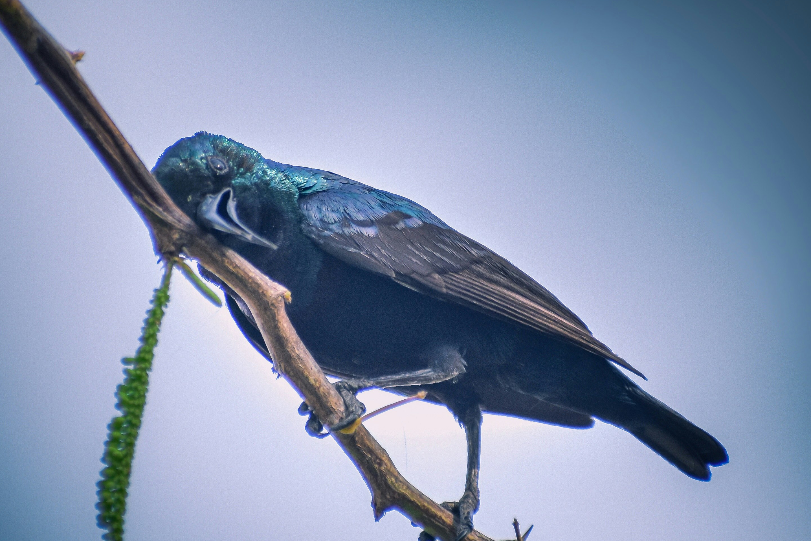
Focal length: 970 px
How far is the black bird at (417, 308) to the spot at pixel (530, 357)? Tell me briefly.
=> Somewhere around 1.8 centimeters.
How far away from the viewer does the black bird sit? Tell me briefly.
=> 13.0 centimeters.
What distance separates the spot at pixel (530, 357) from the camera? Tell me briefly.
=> 13.6 centimeters or so.
